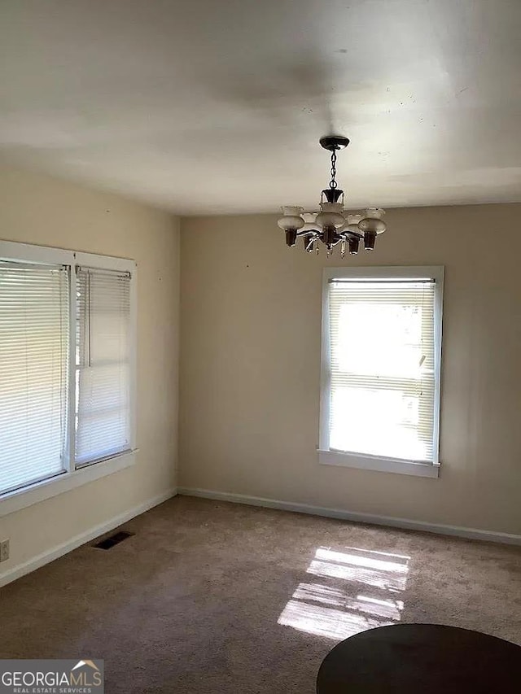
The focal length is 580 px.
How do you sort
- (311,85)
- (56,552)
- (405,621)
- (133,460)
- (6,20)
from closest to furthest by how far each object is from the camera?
1. (6,20)
2. (311,85)
3. (405,621)
4. (56,552)
5. (133,460)

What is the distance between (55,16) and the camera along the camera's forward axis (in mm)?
1603

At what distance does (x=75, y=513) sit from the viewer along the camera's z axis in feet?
13.1

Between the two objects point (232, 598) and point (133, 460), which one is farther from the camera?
point (133, 460)

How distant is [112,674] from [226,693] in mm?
537

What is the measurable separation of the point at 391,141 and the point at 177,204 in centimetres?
221

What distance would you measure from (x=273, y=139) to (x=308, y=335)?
225 cm

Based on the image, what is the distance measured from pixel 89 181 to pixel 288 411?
238 centimetres

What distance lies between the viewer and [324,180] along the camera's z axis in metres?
3.57

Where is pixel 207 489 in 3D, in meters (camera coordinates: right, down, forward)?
(-0.48, 1.29, 5.21)

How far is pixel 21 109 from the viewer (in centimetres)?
239

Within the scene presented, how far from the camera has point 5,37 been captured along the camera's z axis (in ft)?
5.70

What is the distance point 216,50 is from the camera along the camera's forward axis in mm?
1784

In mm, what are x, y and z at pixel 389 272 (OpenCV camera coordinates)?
(996, -578, 4445)

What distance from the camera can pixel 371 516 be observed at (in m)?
4.64

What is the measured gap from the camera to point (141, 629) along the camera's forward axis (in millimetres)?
3004

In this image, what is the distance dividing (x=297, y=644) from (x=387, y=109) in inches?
99.5

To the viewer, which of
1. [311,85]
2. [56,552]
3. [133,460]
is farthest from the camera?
[133,460]

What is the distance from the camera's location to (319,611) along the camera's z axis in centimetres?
322

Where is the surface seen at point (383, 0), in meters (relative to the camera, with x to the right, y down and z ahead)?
(0.32, -0.89, 1.49)

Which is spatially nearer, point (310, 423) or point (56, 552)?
point (56, 552)

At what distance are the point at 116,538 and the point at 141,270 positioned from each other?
6.75 ft
